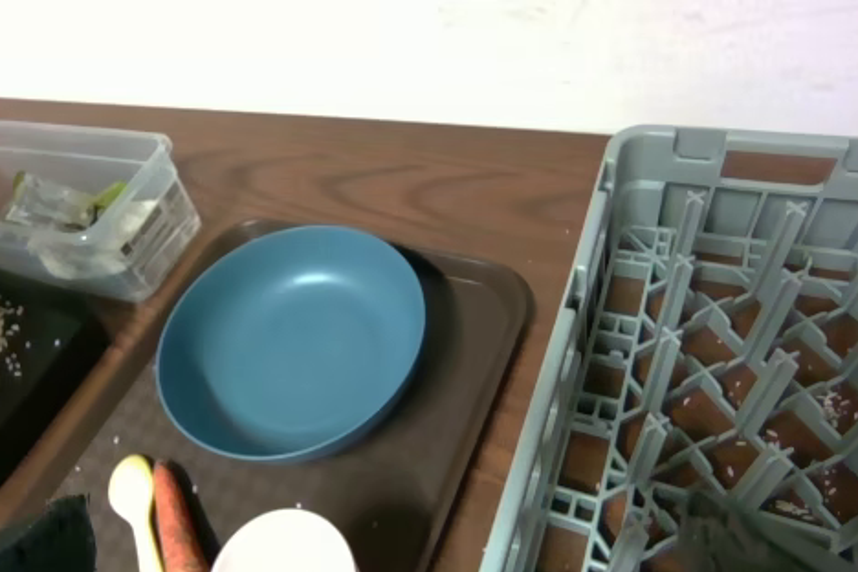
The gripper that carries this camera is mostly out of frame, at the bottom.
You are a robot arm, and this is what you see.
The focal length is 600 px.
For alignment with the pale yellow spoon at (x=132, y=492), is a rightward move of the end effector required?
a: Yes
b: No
b: No
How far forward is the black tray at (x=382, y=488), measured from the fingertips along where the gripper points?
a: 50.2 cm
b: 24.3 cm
b: 24.3 cm
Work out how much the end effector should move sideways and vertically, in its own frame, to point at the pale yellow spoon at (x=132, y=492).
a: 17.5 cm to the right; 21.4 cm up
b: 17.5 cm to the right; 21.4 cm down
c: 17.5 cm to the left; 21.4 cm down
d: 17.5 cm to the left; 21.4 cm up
c: 17.5 cm to the left; 21.4 cm down
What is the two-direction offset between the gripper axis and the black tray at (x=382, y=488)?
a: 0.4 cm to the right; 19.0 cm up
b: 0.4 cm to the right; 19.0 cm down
b: 0.4 cm to the right; 19.0 cm down
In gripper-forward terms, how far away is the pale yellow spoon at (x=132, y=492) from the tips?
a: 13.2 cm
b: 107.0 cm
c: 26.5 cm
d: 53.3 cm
c: 26.5 cm
